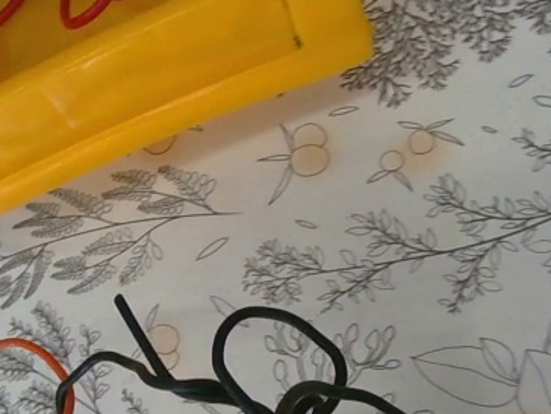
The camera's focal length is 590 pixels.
Tell me the distance from the viewpoint to the surface at (209, 270). -> Roughly 169 mm.
Tell me the distance from the viewpoint to the surface at (264, 284). -> Roughly 163 mm.
Tell me the distance from the viewpoint to the surface at (457, 111). -> Roughly 156 mm.
Tell me the distance from the viewpoint to the surface at (24, 399). -> Roughly 180 mm.
Tell me the distance from the viewpoint to the surface at (338, 373). -> Roughly 149 mm.
Tell me the distance from the viewpoint to the surface at (382, 191). -> Roughly 158 mm.
For this image, determine the depth of the surface at (476, 358). -> Roughly 144 mm.
distance from the surface at (338, 373) to the surface at (24, 399)? -> Roughly 101 mm.
